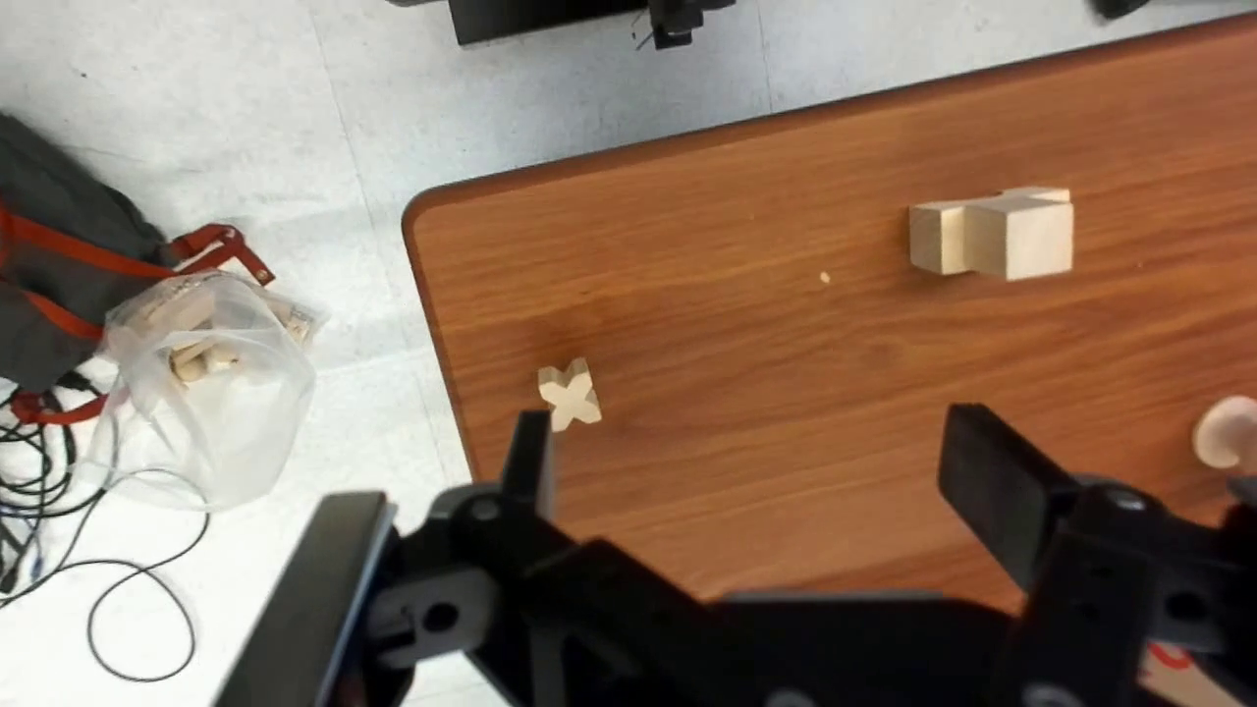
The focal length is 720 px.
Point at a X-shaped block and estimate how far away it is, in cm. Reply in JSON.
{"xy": [565, 386], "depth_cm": 32.6}
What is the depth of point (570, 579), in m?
0.092
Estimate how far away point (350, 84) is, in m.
0.989
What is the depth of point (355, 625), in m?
0.091
